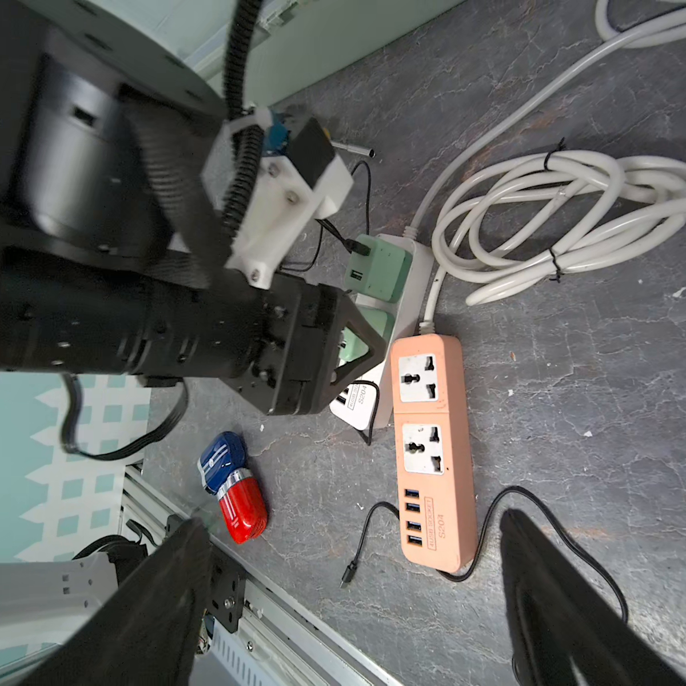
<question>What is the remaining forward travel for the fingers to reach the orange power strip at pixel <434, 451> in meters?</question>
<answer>0.156</answer>
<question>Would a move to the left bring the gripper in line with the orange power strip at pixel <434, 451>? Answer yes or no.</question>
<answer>no</answer>
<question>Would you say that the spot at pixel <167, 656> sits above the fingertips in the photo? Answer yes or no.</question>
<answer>no</answer>
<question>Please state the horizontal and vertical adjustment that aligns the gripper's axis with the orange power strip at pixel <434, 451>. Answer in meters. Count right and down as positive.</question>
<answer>(0.061, 0.113)</answer>
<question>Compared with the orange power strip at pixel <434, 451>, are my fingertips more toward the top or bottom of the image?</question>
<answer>bottom</answer>
